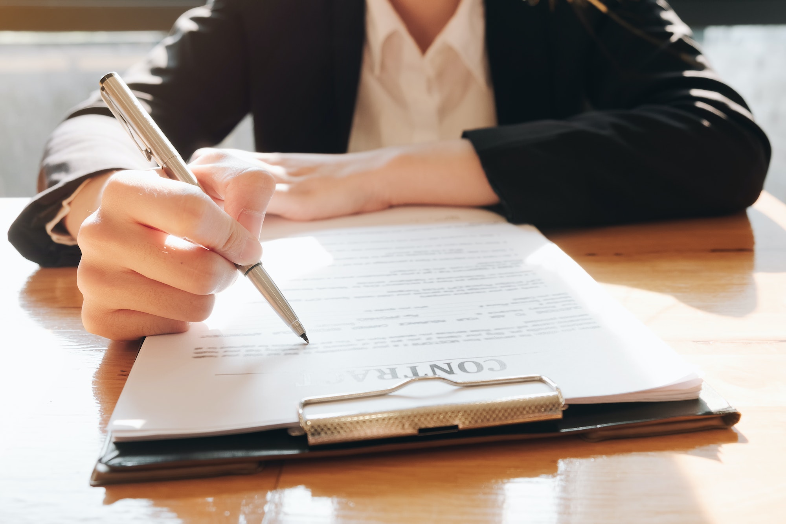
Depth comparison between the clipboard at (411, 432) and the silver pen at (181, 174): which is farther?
The more distant is the silver pen.
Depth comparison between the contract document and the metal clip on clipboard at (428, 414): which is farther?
The more distant is the contract document.
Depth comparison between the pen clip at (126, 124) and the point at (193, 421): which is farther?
The more distant is the pen clip at (126, 124).
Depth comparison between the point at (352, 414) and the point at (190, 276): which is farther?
The more distant is the point at (190, 276).
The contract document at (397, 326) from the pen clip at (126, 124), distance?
The distance is about 14.6 centimeters.
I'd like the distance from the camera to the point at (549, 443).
24.6 centimeters, roughly.
